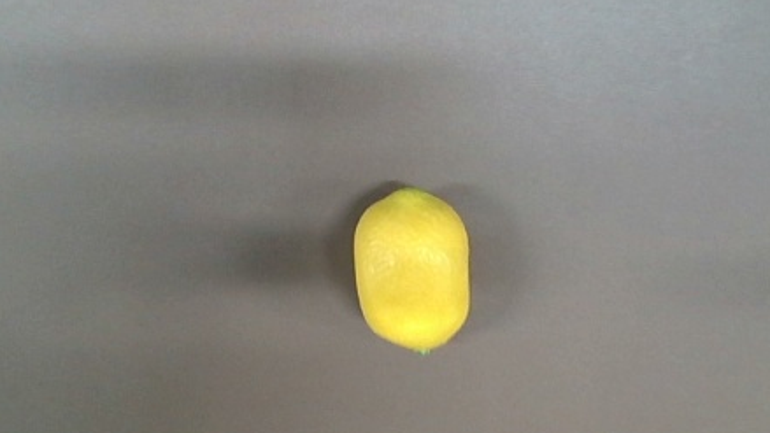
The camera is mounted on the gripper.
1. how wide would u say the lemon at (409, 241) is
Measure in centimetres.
5.4 cm
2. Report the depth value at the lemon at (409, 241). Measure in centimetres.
32.1 cm
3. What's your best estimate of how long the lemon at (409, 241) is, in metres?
0.080 m
